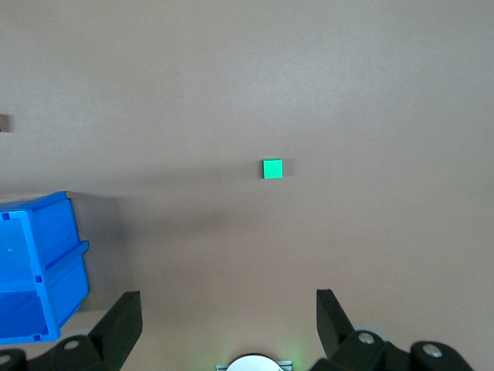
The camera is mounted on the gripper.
0.8 inches of clearance, enough for the green cube near (272, 168)?
Answer: nope
I'd like to know the distance between the empty blue bin near (62, 246) and the green cube near (272, 168). Tell me briefly.
Answer: Estimated: 17.6 inches.
